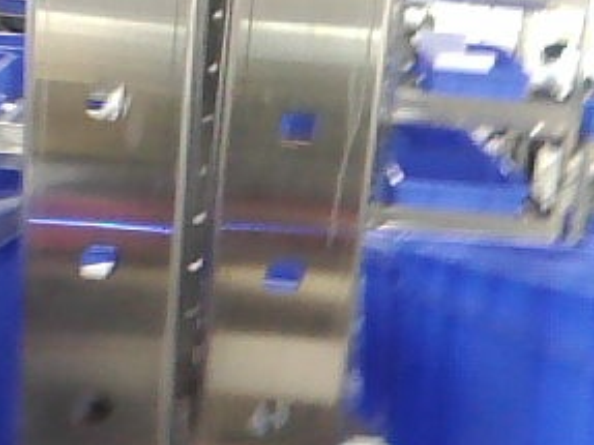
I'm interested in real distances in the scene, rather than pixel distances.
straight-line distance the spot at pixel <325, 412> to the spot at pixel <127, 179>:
101 millimeters.
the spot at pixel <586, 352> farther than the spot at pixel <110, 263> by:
80 millimeters.
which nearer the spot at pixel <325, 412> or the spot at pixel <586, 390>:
The spot at pixel <325, 412>.
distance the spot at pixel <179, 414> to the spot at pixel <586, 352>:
155 millimeters.
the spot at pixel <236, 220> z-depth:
313 millimeters.
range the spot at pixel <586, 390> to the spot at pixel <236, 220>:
154 millimeters.
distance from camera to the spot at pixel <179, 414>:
327 millimeters.
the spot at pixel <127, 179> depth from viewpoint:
298 millimeters.
